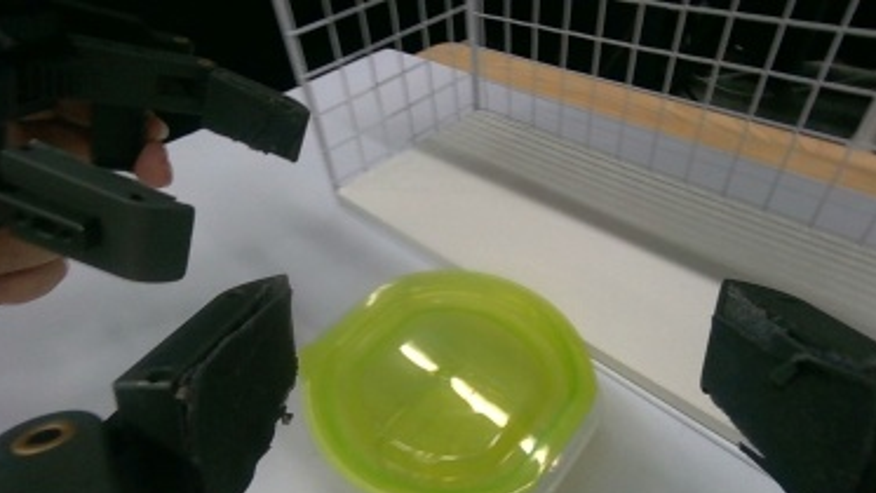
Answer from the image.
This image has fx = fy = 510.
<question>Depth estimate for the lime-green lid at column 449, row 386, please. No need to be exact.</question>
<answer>about 20 cm</answer>
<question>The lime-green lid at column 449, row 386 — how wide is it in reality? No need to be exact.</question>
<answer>about 10 cm</answer>
